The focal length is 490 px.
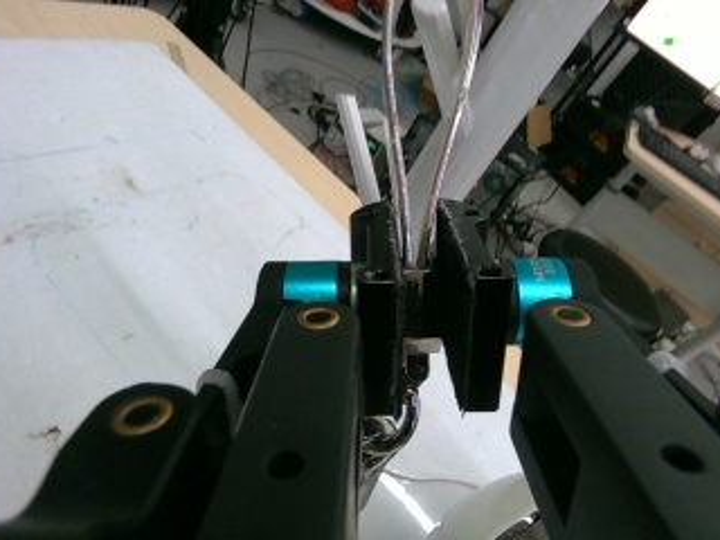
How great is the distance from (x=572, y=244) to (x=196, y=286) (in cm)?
101.4

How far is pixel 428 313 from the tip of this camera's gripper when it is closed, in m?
0.005

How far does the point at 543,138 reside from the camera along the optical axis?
2.41m

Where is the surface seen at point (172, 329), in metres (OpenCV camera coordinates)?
(-0.104, 0.033, 0.273)

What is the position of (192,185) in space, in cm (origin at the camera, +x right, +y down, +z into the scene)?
(-12.3, -6.2, 36.2)

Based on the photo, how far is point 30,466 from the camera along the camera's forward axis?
0.663ft

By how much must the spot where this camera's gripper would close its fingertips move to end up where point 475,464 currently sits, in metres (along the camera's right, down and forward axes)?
(0.057, 0.111, 0.180)

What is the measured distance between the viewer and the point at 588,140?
230.7 cm

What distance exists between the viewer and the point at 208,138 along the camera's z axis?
40.9 centimetres

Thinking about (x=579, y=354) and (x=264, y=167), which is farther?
(x=264, y=167)

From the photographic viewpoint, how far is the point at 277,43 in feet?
8.26

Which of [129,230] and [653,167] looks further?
[653,167]

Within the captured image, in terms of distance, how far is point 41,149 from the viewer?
32.0cm

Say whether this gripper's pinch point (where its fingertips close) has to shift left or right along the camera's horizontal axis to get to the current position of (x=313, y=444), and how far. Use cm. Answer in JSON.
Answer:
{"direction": "left", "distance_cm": 1.7}

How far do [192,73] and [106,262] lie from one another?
262 millimetres

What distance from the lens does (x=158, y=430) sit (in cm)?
5.6

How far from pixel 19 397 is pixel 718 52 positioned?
5.103 ft

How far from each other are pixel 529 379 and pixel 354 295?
0.03 meters

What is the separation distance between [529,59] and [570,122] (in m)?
2.56

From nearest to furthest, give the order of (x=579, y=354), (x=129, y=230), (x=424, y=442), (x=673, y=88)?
(x=579, y=354)
(x=424, y=442)
(x=129, y=230)
(x=673, y=88)

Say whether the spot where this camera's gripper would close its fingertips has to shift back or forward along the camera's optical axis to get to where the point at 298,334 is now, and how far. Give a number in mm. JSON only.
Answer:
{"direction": "back", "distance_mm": 40}

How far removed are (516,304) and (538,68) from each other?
75 mm

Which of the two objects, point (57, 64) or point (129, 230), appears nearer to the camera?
point (129, 230)

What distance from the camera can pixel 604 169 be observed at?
2.24m

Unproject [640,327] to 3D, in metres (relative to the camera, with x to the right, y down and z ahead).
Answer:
(0.564, 0.115, 0.963)

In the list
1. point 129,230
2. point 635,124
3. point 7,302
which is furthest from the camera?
point 635,124

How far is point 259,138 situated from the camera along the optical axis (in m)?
0.45
